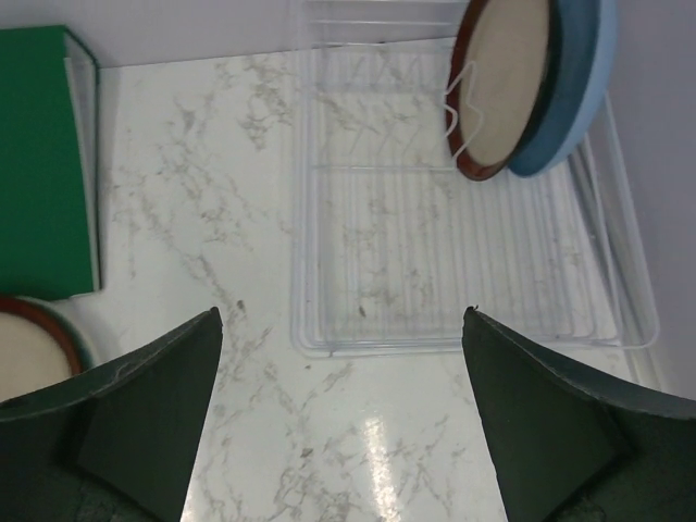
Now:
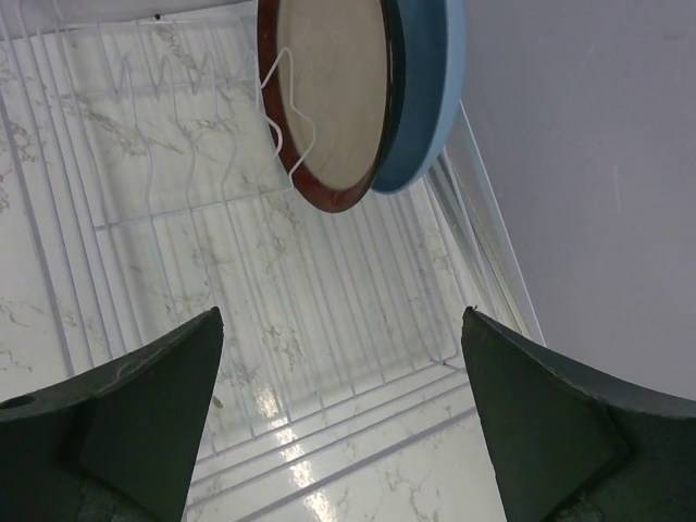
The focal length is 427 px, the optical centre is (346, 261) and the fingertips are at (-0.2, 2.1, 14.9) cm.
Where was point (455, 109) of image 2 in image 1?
[596, 98]
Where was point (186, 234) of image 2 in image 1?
[368, 188]
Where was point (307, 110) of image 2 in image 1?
[478, 105]
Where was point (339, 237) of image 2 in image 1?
[484, 217]
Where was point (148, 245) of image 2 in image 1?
[341, 189]
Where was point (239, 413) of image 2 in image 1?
[376, 324]
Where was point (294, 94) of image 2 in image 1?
[470, 95]
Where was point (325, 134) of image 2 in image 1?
[488, 123]
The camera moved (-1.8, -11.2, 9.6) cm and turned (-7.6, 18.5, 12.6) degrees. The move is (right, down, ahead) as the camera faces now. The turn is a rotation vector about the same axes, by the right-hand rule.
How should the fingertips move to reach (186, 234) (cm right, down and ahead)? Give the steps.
Same point in image 1: (368, 188)
Lens distortion: small
Without the rotation = (368, 188) rotated by (7.6, -18.5, -12.6) degrees = (202, 136)
Disparity in y = 136 − 234 = -98 px
Pixels from centre = 136 − 261 = -125 px
Depth = (focal length × move down − pixels from centre × move ahead) / disparity = (427 × (-11.2) − (-125) × 9.6) / (-98) = (-4782.4 − (-1200)) / (-98) = -3582.4 / (-98) = 36.6 cm
Right of the camera = (x − centre x) × depth / focal length = (186 − 346) × 36.6 / 427 = -13.7 cm
Down from the camera = (y − centre y) × depth / focal length = (234 − 261) × 36.6 / 427 = -2.3 cm
Offset = (right, down, depth) − fingertips = (-13.7, -2.3, 36.6) − (-0.2, 2.1, 14.9) = (-13.5, -4.4, 21.7) cm
Between the fingers? no
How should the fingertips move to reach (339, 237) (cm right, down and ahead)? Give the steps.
Same point in image 1: (484, 217)
Lens distortion: small
Without the rotation = (484, 217) rotated by (7.6, -18.5, -12.6) degrees = (325, 148)
Disparity in y = 148 − 237 = -89 px
Pixels from centre = 148 − 261 = -113 px
Depth = (focal length × move down − pixels from centre × move ahead) / disparity = (427 × (-11.2) − (-113) × 9.6) / (-89) = (-4782.4 − (-1084.8)) / (-89) = -3697.6 / (-89) = 41.5 cm
Right of the camera = (x − centre x) × depth / focal length = (339 − 346) × 41.5 / 427 = -0.7 cm
Down from the camera = (y − centre y) × depth / focal length = (237 − 261) × 41.5 / 427 = -2.3 cm
Offset = (right, down, depth) − fingertips = (-0.7, -2.3, 41.5) − (-0.2, 2.1, 14.9) = (-0.5, -4.4, 26.6) cm
Between the fingers? no
